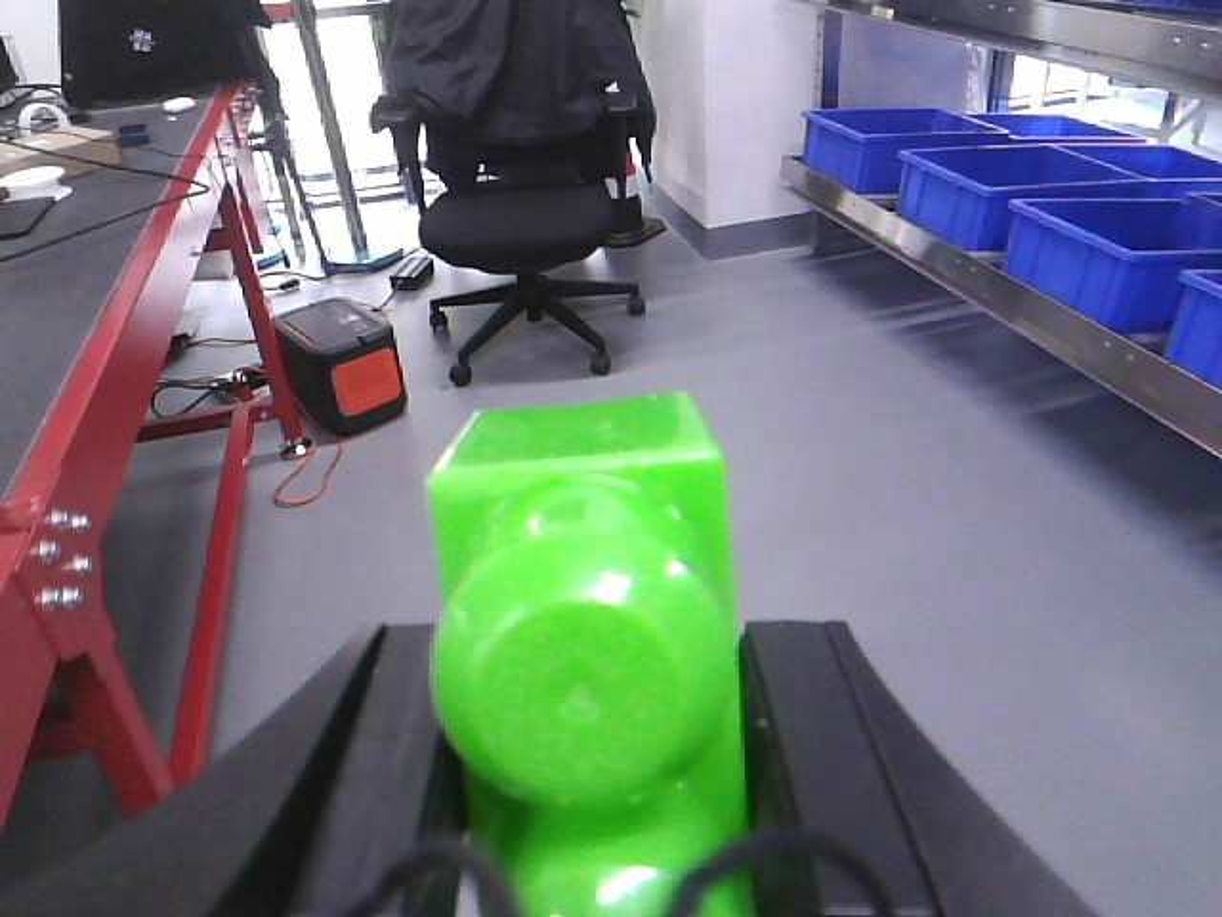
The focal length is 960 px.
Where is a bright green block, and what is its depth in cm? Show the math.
Pixel: (583, 572)
Edges: (431, 668), (738, 650)
Size in the image = √((738 − 431)² + (668 − 650)²) = 308 px
True size ≈ 2.9 cm
Depth = focal length × true size ÷ size in the image = 960 × 2.9 ÷ 308 = 9.0 cm
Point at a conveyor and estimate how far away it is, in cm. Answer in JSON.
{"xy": [77, 266], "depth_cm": 130.8}
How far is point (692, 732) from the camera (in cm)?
8.7
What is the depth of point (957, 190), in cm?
219.1
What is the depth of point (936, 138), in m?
2.53
